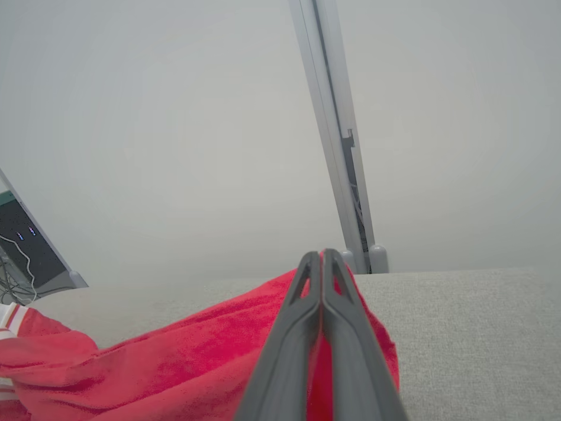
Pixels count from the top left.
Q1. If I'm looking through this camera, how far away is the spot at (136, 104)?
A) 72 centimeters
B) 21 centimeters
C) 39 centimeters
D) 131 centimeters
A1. A

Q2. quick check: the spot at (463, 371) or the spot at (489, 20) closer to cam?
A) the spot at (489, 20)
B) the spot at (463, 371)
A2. B

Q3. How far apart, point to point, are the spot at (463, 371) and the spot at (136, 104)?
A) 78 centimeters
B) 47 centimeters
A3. A

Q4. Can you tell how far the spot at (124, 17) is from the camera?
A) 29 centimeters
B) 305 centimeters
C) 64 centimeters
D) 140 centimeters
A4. C

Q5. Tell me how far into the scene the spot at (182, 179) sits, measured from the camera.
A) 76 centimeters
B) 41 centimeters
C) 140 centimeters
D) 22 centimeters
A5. A

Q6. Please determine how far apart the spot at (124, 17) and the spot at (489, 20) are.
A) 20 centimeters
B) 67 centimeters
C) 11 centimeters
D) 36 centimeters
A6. B

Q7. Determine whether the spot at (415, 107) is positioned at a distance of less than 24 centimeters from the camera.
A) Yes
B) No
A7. B

